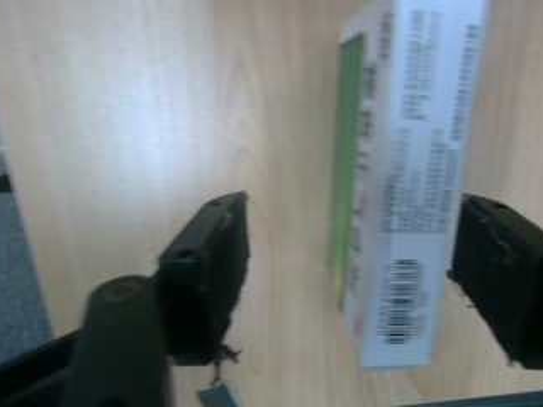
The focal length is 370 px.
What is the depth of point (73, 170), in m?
0.202
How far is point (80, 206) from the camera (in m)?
0.209
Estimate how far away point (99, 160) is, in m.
0.202
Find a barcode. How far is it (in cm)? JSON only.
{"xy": [396, 317], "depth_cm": 14.0}
